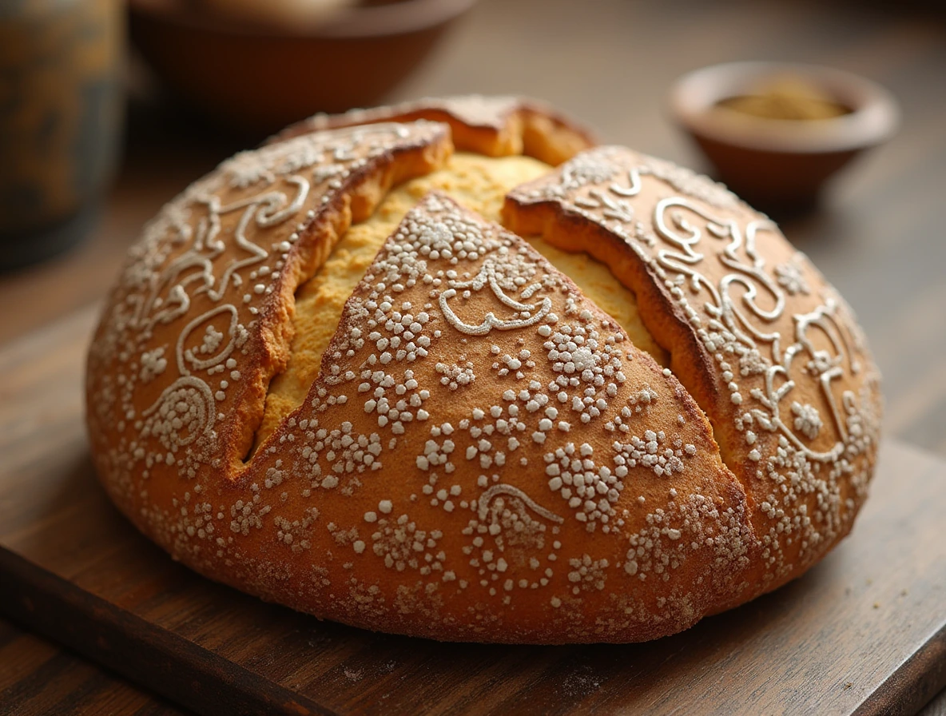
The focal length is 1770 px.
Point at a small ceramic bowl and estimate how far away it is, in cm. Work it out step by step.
Pixel: (780, 142)
Opposite edges: (677, 121), (893, 133)
Apparent size = √((893 − 677)² + (133 − 121)²) = 216 px
Physical size ≈ 8.8 cm
Distance = focal length × physical size ÷ apparent size = 1770 × 8.8 ÷ 216 = 72.1 cm
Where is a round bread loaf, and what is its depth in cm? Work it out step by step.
Pixel: (478, 381)
Opposite edges: (93, 341), (876, 421)
Apparent size = √((876 − 93)² + (421 − 341)²) = 787 px
Physical size ≈ 19.2 cm
Distance = focal length × physical size ÷ apparent size = 1770 × 19.2 ÷ 787 = 43.2 cm
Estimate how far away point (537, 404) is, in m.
0.413
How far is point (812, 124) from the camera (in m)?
0.719
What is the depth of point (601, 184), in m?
0.458
